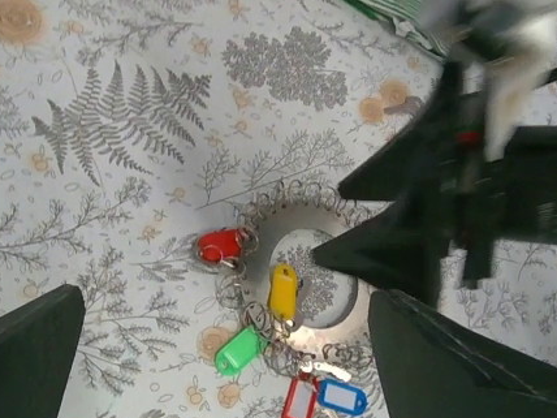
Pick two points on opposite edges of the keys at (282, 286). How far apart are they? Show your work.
Real span ≈ 5.0 cm
Endpoints: (280, 321), (285, 262)
Span in pixels = √((285 − 280)² + (321 − 262)²) = 59 px
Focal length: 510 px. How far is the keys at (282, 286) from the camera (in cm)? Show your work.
Distance = focal length × real span ÷ span in pixels = 510 × 5.0 ÷ 59 = 43.2 cm
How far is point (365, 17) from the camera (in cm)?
53.5
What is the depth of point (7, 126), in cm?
37.0
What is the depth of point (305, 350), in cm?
41.0
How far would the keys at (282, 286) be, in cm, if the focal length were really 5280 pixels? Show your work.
Distance = focal length × real span ÷ span in pixels = 5280 × 5.0 ÷ 59 = 447.5 cm
